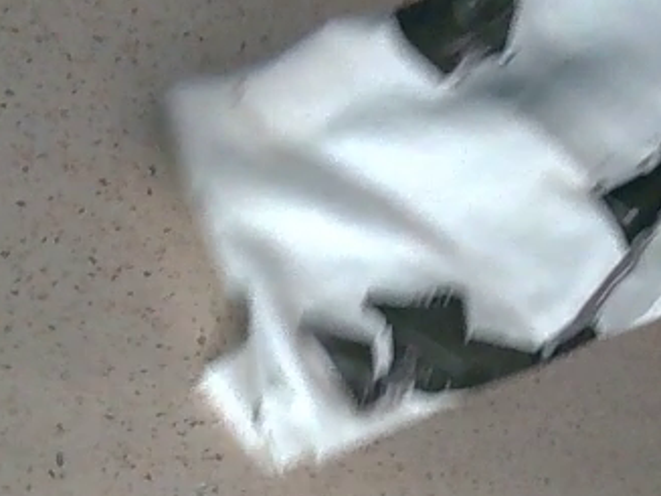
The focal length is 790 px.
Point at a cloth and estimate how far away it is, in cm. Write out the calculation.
Position in the image: (411, 195)
Edge pixels: (415, 3), (559, 356)
Apparent span = sqrt((559 - 415)**2 + (356 - 3)**2) = 381 px
Real span ~ 17.1 cm
Depth = focal length * real span / apparent span = 790 * 17.1 / 381 = 35.5 cm
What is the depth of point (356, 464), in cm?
40.9
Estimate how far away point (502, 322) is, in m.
0.360
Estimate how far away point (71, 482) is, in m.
0.309
